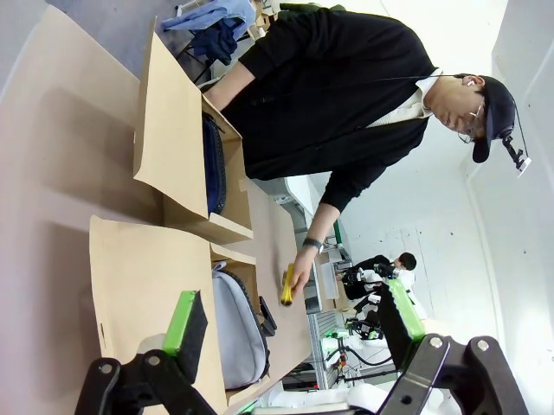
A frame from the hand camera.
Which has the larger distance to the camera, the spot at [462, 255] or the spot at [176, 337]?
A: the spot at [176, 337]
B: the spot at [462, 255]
B
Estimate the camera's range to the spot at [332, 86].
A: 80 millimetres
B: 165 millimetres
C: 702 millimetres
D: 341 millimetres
C
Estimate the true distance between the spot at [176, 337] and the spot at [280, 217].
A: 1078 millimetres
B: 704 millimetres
A
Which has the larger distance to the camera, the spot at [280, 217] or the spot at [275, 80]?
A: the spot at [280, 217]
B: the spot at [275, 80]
A
